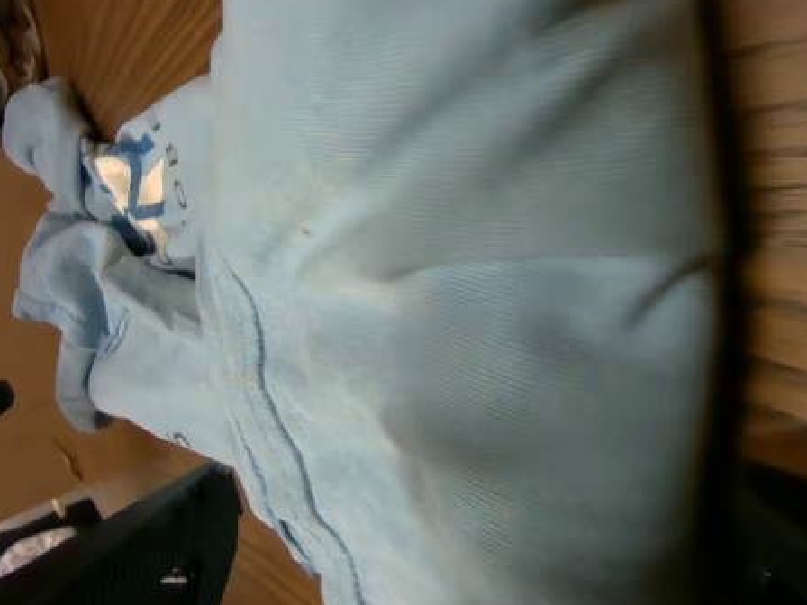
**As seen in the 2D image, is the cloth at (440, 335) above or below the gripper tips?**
above

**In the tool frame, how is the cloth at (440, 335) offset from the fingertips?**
0.2 inches to the left, then 1.0 inches up, then 0.3 inches forward

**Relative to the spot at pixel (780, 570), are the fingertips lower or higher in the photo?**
higher

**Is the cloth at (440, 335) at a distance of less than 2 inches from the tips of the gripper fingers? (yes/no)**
yes

